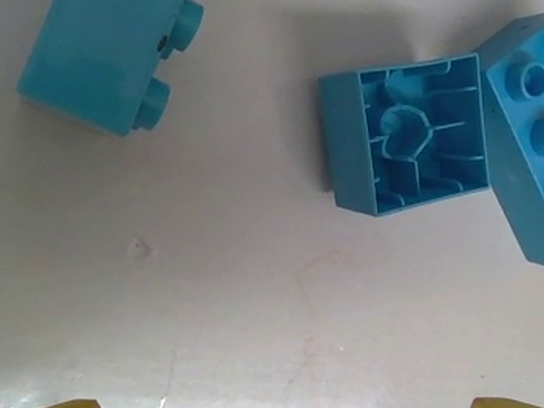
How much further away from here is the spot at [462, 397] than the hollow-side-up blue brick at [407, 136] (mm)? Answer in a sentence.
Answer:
Along the optical axis, the spot at [462, 397] is offset behind the hollow-side-up blue brick at [407, 136] by 31 mm.
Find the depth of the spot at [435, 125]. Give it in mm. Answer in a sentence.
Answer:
From the viewpoint of this photo, the spot at [435, 125] is 145 mm away.
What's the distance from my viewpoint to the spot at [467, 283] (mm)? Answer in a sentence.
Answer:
The distance between the lens and the spot at [467, 283] is 172 mm.
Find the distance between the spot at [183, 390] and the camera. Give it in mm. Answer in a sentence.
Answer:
The spot at [183, 390] lies at roughly 145 mm from the camera.
